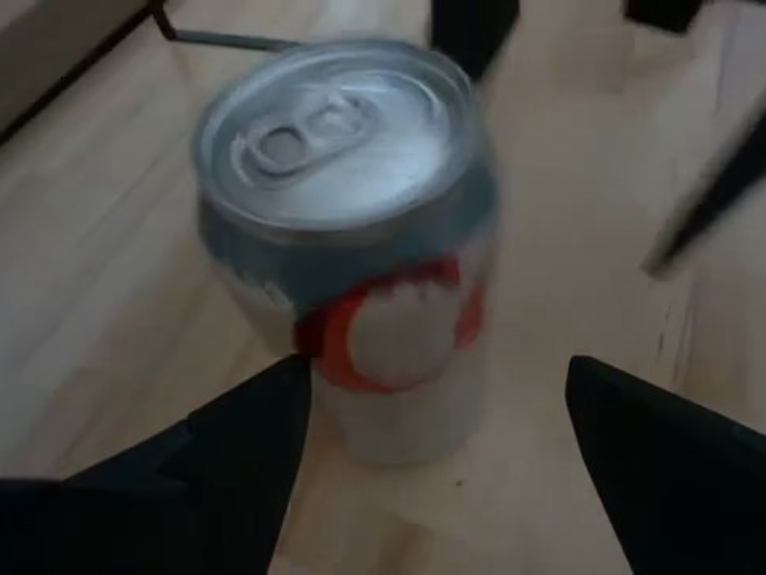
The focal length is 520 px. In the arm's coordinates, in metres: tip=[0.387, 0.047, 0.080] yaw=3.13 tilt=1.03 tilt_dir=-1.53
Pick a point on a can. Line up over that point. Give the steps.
Can: pixel (353, 240)
Going straight down, the gripper lands at: (447, 500)
Error right in the image ≈ -0.015 m
Error up in the image ≈ 0.010 m
Image right, in the arm's axes = (cos(yaw), sin(yaw)) = (cos(3.13), sin(3.13)) = (-1.000, 0.012)
Image up, in the arm's axes = (-sin(yaw), cos(yaw)) = (-0.012, -1.000)
Move = error right * image right + error up * image up = -0.015 * (-1.000, 0.012) + 0.010 * (-0.012, -1.000) = (0.015, -0.010) m
Goal = tip + move = (0.387, 0.047) + (0.015, -0.010) = (0.402, 0.037) m
Length of the move = sqrt(0.015^2 + (-0.010)^2) = 0.018 m
Lined up before moving (within 0.02 m)? 0.018 < 0.02, so yes
